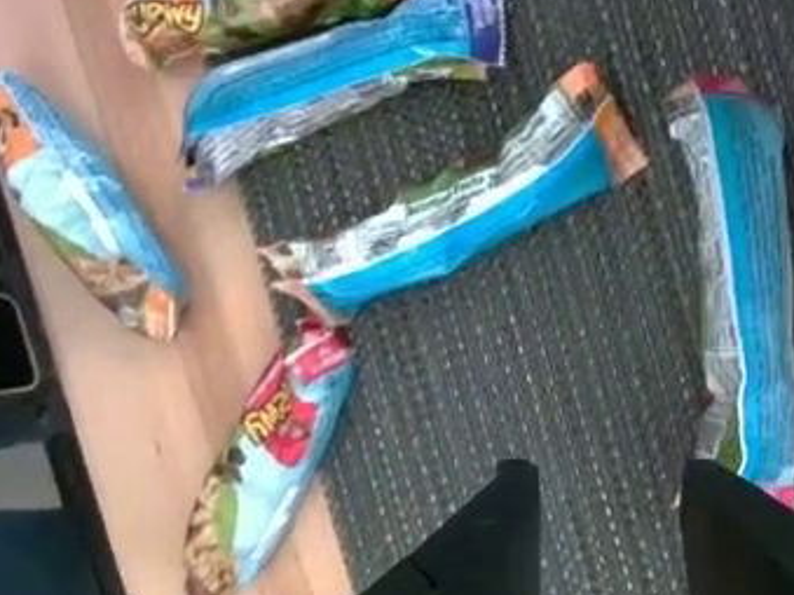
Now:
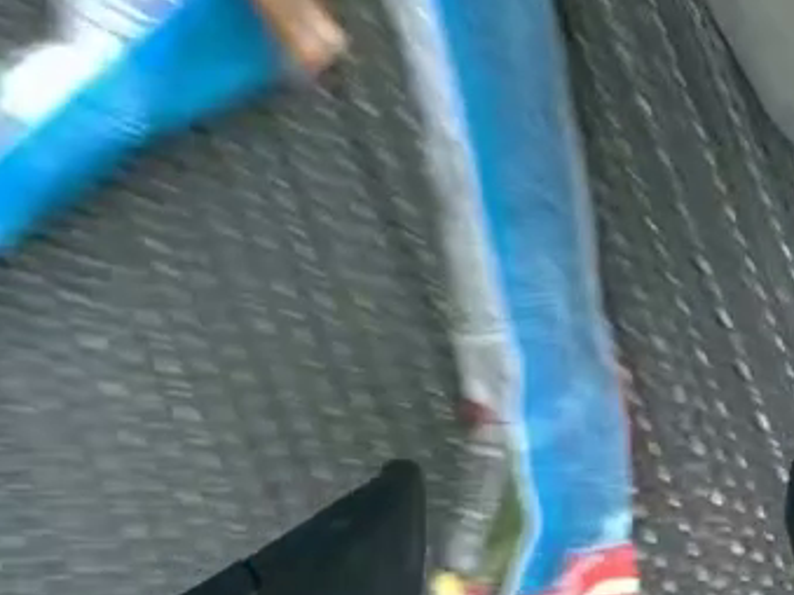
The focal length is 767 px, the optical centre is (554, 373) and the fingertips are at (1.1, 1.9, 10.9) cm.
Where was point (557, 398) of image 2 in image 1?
[763, 393]
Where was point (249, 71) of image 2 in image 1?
[596, 185]
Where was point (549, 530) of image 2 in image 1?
[749, 468]
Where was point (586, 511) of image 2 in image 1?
[772, 462]
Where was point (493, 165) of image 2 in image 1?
[737, 256]
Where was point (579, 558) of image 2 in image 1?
[766, 488]
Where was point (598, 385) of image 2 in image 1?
[788, 388]
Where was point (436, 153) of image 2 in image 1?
[704, 245]
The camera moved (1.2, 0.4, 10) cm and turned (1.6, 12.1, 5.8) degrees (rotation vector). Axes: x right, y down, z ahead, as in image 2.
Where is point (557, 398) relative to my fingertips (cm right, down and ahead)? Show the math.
In image 1: (763, 393)
Lens distortion: small
With the camera's turn undone = (763, 393) rotated by (-1.6, -12.1, -5.8) degrees = (598, 401)
Parallax in x = 598 - 557 = 41 px
Pixels from centre = 598 - 554 = 44 px
Depth = (focal length · move right - pixels from centre · move ahead) / parallax = (767 · 1.2 - 44 · 10) / 41 = (920.4 - 440) / 41 = 480.4 / 41 = 11.7 cm
Right of the camera = (x - centre x) · depth / focal length = (557 - 554) · 11.7 / 767 = 0.0 cm
Down from the camera = (y - centre y) · depth / focal length = (398 - 373) · 11.7 / 767 = 0.4 cm
From the fingertips = (right, down, depth) - fingertips = (0.0, 0.4, 11.7) - (1.1, 1.9, 10.9) = (-1.1, -1.5, 0.8) cm
Between the fingers? maybe
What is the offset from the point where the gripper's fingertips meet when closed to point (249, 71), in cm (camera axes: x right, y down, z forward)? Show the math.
In image 1: (596, 185)
Lens distortion: small
With the camera's turn undone = (596, 185) rotated by (-1.6, -12.1, -5.8) degrees = (415, 210)
Parallax in x = 415 - 249 = 166 px
Pixels from centre = 415 - 554 = -139 px
Depth = (focal length · move right - pixels from centre · move ahead) / parallax = (767 · 1.2 - (-139) · 10) / 166 = (920.4 - (-1390)) / 166 = 2310.4 / 166 = 13.9 cm
Right of the camera = (x - centre x) · depth / focal length = (249 - 554) · 13.9 / 767 = -5.5 cm
Down from the camera = (y - centre y) · depth / focal length = (71 - 373) · 13.9 / 767 = -5.5 cm
From the fingertips = (right, down, depth) - fingertips = (-5.5, -5.5, 13.9) - (1.1, 1.9, 10.9) = (-6.6, -7.4, 3.0) cm
Between the fingers? no
